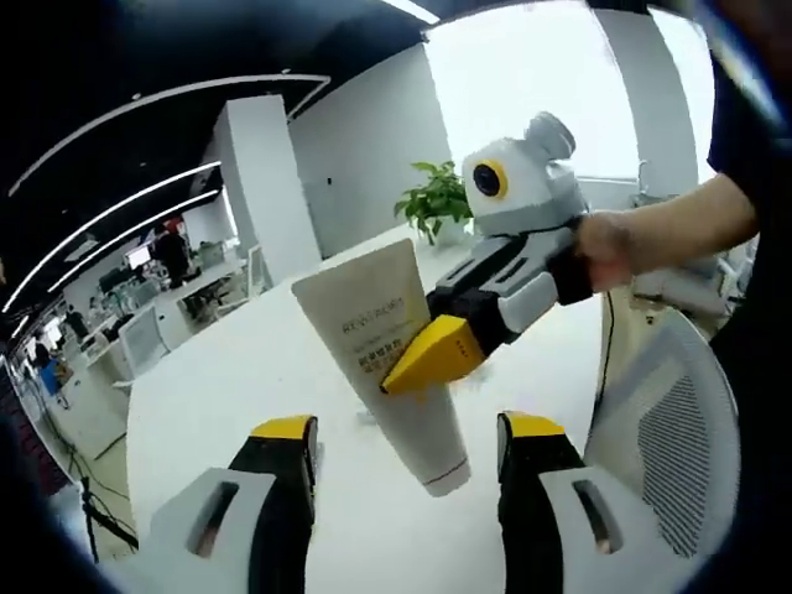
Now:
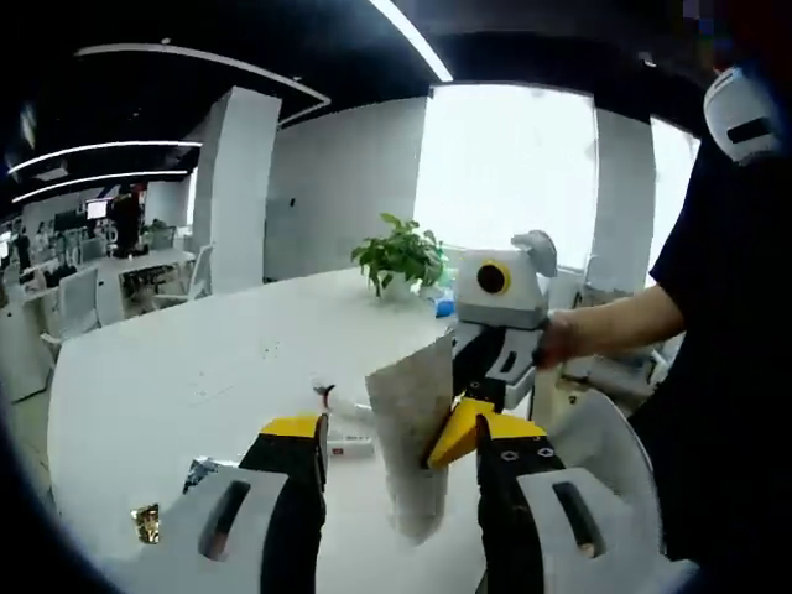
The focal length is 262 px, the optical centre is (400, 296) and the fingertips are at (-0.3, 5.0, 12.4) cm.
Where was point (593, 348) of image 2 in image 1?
[655, 254]
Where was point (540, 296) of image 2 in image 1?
[553, 187]
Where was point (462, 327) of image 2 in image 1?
[484, 244]
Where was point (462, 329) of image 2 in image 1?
[483, 247]
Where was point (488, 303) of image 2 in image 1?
[496, 209]
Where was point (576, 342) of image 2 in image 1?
[632, 248]
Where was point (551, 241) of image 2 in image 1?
[557, 123]
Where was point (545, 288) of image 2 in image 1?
[563, 179]
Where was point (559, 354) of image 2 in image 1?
[621, 266]
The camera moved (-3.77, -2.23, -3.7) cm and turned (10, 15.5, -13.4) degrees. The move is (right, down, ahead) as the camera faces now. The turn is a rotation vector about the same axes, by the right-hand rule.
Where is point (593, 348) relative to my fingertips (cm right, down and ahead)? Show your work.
In image 1: (655, 254)
Lens distortion: too large to triangulate
Depth ≈ 24.1 cm
Right of the camera ≈ 22.5 cm
Down from the camera ≈ 6.1 cm
Offset = (right, down, depth) − fingertips = (22.5, 6.1, 24.1) − (-0.3, 5.0, 12.4) = (22.8, 1.1, 11.7) cm
Between the fingers? no
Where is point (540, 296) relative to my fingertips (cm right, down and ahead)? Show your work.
In image 1: (553, 187)
Lens distortion: too large to triangulate
Depth ≈ 17.9 cm
Right of the camera ≈ 10.6 cm
Down from the camera ≈ 0.0 cm
Offset = (right, down, depth) − fingertips = (10.6, 0.0, 17.9) − (-0.3, 5.0, 12.4) = (10.9, -5.0, 5.5) cm
Between the fingers? no
